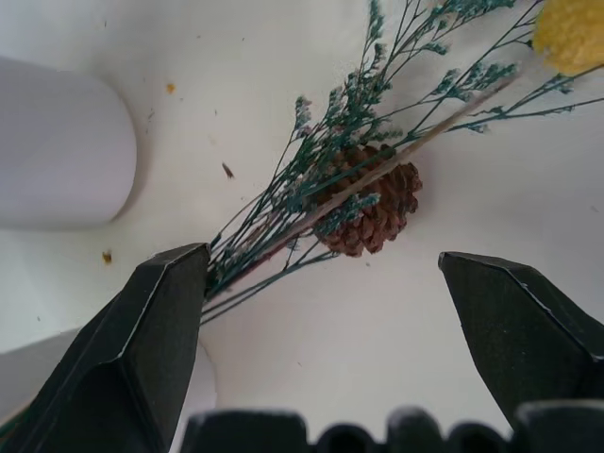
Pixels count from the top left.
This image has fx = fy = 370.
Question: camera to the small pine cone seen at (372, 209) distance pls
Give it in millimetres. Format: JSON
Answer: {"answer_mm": 127}

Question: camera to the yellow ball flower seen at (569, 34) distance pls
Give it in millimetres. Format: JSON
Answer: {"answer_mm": 109}

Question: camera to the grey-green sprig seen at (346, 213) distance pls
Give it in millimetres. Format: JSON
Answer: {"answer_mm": 124}

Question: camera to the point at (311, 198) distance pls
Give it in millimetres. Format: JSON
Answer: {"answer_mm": 128}

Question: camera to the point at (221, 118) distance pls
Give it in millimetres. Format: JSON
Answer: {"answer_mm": 186}

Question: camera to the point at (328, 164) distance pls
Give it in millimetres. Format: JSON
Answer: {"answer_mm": 128}

